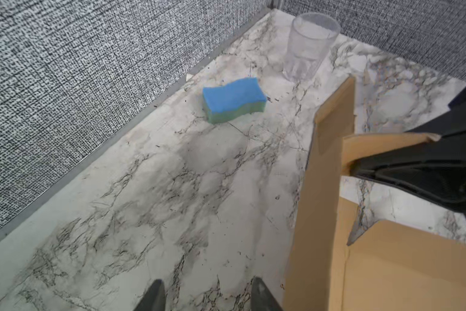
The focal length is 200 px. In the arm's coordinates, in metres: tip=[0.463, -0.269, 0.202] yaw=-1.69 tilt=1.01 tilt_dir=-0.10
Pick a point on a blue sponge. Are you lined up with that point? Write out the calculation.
Blue sponge: at (234, 98)
Going straight down, the gripper lands at: (209, 300)
Error right in the picture: about 0.052 m
Error up in the picture: about 0.298 m
Picture right, in the arm's axes = (cos(yaw), sin(yaw)) = (cos(-1.69), sin(-1.69)) = (-0.119, -0.993)
Picture up, in the arm's axes = (-sin(yaw), cos(yaw)) = (0.993, -0.119)
Move = error right * picture right + error up * picture up = 0.052 * (-0.119, -0.993) + 0.298 * (0.993, -0.119) = (0.290, -0.087) m
Target = tip + move = (0.463, -0.269) + (0.290, -0.087) = (0.753, -0.356) m
Distance to move = sqrt(0.290^2 + (-0.087)^2) = 0.303 m
Lined up (within 0.02 m)? 0.303 >= 0.02, so no
